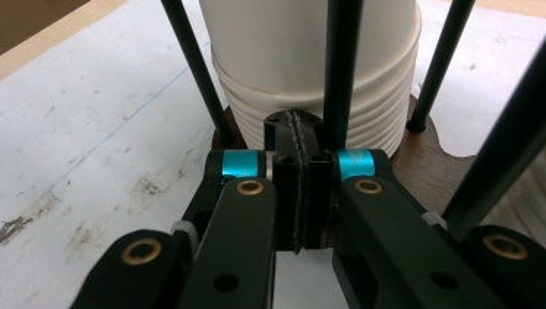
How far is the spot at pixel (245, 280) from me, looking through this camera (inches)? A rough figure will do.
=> 2 inches
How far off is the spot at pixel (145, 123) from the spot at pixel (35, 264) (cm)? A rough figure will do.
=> 9 centimeters
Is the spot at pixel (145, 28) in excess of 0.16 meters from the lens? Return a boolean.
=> true
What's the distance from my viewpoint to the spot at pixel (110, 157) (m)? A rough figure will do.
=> 0.18 meters
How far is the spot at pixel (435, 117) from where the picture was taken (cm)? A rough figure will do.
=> 17 centimeters
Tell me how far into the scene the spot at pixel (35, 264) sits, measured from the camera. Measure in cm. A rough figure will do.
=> 14 centimeters
